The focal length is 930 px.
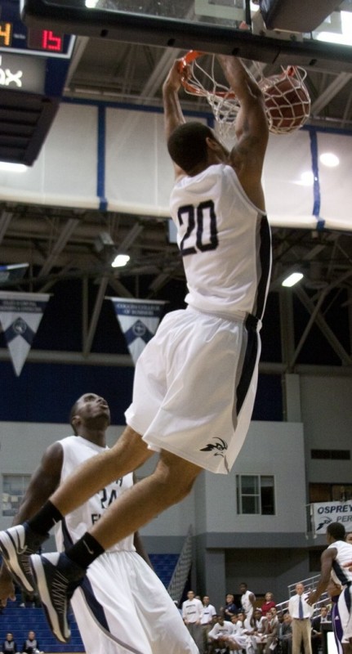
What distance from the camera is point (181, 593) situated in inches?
1000

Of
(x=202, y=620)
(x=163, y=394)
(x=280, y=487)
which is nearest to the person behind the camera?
(x=163, y=394)

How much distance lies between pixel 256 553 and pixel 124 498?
2419 centimetres

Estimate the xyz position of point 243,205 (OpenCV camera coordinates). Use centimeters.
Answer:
(28, -51, 391)

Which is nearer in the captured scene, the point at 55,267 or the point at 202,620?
the point at 202,620

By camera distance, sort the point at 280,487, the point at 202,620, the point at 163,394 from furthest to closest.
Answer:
the point at 280,487 → the point at 202,620 → the point at 163,394

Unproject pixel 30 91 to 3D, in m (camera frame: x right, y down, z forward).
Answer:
(-1.19, -1.92, 7.62)

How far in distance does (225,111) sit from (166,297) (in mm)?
22029

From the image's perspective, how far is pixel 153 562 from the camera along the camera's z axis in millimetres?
25688

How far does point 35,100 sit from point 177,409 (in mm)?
4706

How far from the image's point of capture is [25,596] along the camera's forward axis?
4.21 metres

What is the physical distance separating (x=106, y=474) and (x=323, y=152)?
12021 millimetres

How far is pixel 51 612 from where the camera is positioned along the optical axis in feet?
11.2

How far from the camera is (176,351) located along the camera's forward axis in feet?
12.2

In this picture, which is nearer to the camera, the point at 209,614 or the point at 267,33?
the point at 267,33

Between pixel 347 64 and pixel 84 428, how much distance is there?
2.55 m

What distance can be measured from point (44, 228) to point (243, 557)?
11.0 metres

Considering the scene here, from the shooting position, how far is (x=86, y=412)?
5.50m

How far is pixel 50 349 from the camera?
26.7m

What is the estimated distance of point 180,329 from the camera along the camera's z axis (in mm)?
3781

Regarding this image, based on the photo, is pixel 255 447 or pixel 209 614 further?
pixel 255 447

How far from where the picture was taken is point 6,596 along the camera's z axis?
4.37m

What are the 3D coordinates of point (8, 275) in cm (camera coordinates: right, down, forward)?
(-353, -108, 1962)
